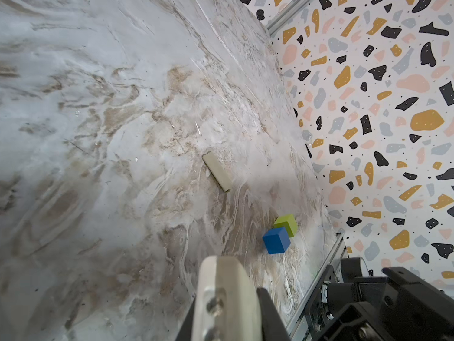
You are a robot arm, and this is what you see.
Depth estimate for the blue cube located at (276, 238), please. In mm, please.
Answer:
Roughly 324 mm.
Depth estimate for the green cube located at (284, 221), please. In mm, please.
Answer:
Roughly 359 mm.
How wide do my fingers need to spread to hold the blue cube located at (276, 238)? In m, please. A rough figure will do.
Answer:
Roughly 0.04 m.
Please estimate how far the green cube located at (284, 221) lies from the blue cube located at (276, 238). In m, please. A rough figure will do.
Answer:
Roughly 0.05 m.
